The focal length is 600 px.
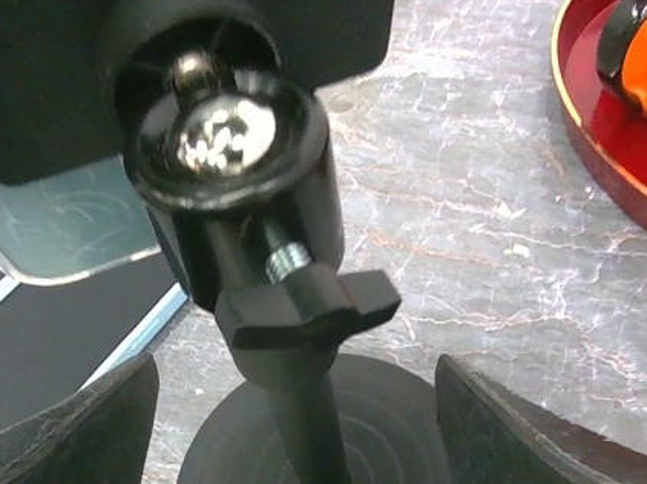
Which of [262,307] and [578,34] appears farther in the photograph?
[578,34]

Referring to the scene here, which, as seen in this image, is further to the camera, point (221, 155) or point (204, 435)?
point (204, 435)

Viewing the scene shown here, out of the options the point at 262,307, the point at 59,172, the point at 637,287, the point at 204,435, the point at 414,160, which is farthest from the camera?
the point at 414,160

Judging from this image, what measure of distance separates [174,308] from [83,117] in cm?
18.4

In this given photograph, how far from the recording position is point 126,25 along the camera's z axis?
0.08 metres

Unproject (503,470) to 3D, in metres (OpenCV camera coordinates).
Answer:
(0.030, 0.038, 0.097)

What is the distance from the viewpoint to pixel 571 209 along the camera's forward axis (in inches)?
11.28

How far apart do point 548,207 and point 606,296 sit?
0.05 metres

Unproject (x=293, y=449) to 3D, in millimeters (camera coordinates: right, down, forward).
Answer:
(-8, 56, 157)

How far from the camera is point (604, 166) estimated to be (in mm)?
273

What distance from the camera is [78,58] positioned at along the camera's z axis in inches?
3.27

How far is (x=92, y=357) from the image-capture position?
246mm

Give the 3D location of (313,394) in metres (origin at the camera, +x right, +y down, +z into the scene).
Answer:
(-0.002, 0.034, 0.132)

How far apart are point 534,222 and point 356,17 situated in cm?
20.8

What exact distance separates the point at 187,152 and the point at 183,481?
167 mm

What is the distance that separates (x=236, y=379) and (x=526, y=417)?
165 mm

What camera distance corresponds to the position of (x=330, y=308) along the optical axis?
0.07 meters

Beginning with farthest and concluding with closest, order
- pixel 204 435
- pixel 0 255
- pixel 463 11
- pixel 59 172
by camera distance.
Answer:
pixel 463 11, pixel 204 435, pixel 0 255, pixel 59 172

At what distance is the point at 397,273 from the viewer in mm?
273

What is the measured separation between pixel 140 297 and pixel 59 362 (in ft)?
0.14

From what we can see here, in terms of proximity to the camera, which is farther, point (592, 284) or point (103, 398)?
point (592, 284)

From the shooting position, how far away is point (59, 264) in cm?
13.4

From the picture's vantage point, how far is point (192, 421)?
0.24 metres
